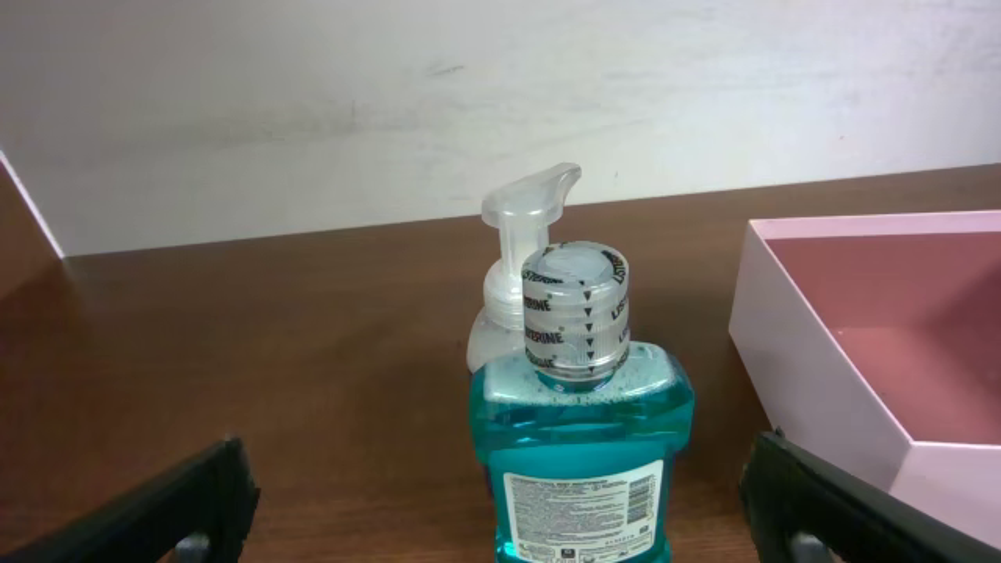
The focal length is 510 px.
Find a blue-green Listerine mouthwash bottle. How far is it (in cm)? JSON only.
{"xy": [582, 401], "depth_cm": 15.6}
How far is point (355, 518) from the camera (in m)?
0.277
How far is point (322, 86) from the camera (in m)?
0.549
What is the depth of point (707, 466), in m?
0.284
